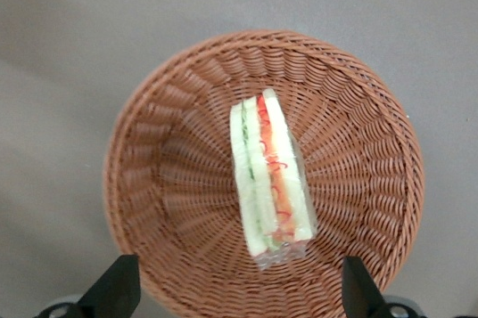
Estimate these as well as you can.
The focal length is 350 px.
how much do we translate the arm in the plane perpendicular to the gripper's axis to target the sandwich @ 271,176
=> right by 0.6 inches, up by 0.6 inches
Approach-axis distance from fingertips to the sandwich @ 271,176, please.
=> around 4.1 inches
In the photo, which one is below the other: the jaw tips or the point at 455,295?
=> the point at 455,295
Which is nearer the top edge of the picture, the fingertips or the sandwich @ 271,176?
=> the sandwich @ 271,176
